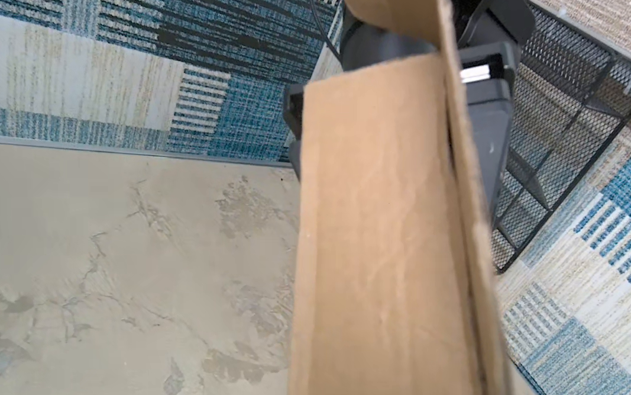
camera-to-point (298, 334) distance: 97 mm.
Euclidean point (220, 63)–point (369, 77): 566 mm.
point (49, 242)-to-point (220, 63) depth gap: 224 mm.
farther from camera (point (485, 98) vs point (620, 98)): Point (620, 98).
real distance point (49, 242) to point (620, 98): 635 mm.
